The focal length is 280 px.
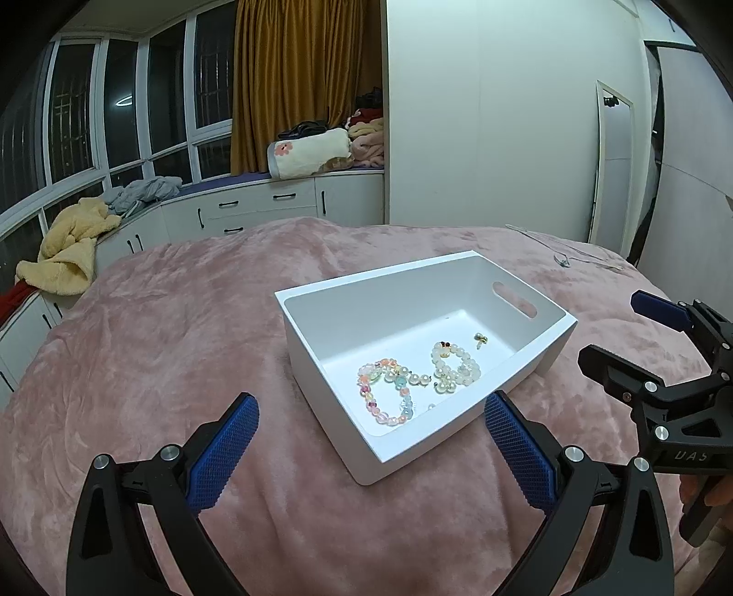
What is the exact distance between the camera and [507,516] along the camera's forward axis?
0.605 feet

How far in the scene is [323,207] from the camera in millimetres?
1465

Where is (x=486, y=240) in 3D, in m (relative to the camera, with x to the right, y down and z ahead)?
(0.291, -0.187, 0.637)

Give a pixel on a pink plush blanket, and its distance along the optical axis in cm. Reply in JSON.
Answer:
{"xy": [161, 330], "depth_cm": 38.5}

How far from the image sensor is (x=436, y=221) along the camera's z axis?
1.22 m

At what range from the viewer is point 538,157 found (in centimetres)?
103.1

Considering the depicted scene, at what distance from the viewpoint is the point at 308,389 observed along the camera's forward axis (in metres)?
0.24

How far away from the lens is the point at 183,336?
336 millimetres

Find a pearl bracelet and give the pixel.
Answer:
(456, 367)

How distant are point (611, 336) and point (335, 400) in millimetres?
490

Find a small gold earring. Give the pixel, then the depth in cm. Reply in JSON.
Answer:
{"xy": [480, 338], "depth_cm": 37.8}

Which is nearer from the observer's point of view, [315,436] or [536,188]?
[315,436]

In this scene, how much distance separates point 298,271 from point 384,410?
271 mm

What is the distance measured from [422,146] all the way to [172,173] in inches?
83.41

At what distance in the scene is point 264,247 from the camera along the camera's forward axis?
0.49 m

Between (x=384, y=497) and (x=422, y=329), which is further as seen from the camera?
(x=422, y=329)

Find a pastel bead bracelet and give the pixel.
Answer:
(387, 390)

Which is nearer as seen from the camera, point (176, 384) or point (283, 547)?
point (283, 547)

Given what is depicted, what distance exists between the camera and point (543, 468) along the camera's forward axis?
0.06 m

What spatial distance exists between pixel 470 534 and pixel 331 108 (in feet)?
6.50

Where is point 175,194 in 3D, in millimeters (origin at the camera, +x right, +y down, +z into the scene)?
(-1276, -806, 1405)
